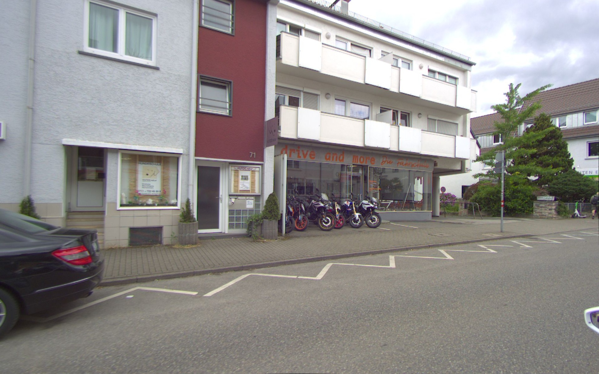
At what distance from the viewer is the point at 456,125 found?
62.5ft

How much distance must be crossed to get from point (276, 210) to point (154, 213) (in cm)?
335

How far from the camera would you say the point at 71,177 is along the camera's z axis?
8.34 meters

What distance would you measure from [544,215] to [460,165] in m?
5.95

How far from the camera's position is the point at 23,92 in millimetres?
6677

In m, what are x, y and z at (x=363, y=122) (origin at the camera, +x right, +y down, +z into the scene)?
(2.75, -2.85, 13.62)

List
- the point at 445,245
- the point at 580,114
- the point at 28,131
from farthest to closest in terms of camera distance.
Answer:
the point at 580,114
the point at 445,245
the point at 28,131

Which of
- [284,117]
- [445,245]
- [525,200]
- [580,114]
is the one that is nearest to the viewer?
[445,245]

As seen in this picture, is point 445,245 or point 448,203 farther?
point 448,203

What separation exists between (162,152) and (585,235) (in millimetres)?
15231

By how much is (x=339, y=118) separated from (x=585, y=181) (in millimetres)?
20899

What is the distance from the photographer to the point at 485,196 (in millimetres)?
22630

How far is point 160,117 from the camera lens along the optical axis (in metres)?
8.14

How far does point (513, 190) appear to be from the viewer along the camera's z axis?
21.2 metres

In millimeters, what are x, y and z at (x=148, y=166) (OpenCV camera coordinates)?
(-4115, -593, 8273)

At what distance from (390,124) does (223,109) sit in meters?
8.52

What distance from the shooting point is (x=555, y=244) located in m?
9.24

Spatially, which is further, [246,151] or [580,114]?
[580,114]

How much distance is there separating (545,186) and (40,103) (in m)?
29.3

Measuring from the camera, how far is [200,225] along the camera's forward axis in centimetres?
916

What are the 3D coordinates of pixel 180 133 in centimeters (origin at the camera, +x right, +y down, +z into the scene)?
(-334, -147, 845)

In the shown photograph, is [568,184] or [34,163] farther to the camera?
[568,184]

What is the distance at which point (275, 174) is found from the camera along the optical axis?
33.2ft
